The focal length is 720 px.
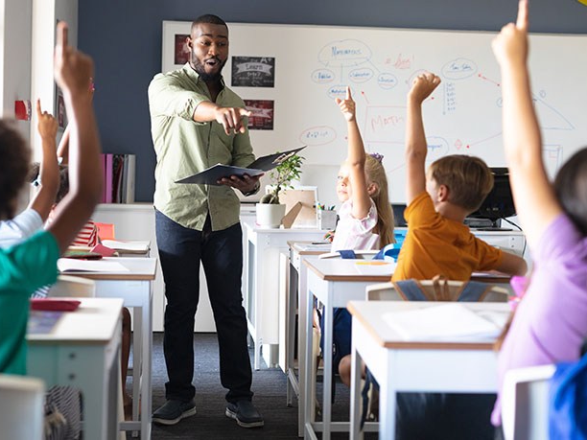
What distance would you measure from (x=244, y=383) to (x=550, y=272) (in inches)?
81.3

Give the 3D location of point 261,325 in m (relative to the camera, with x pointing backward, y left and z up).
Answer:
(-3.95, 0.18, -0.58)

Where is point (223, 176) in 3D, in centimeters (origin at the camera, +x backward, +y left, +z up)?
(-276, 27, 17)

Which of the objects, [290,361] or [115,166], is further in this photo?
[115,166]

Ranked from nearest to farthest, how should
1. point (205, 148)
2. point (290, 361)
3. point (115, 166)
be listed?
point (205, 148), point (290, 361), point (115, 166)

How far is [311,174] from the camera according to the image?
5.29 meters

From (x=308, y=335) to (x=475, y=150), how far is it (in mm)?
3102

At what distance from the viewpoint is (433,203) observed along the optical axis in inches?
80.1

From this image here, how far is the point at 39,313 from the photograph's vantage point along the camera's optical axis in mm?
1550

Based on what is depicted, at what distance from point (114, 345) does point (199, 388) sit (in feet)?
6.84

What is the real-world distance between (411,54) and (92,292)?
12.7ft

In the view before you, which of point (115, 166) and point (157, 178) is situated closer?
point (157, 178)

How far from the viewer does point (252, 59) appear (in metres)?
5.18

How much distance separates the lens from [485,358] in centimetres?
140

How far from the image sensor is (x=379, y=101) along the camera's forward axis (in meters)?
5.27

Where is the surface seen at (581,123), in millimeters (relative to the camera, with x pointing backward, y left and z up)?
(-5412, -2176, 731)

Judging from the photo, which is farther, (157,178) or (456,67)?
(456,67)

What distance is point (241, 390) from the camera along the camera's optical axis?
3.06 m

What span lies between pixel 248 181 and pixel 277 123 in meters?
2.52

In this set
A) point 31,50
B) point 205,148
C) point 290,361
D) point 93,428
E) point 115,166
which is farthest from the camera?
point 115,166

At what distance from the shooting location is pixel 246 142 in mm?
3093

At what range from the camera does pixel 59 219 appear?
1.28m

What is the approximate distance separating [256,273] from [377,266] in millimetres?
1517
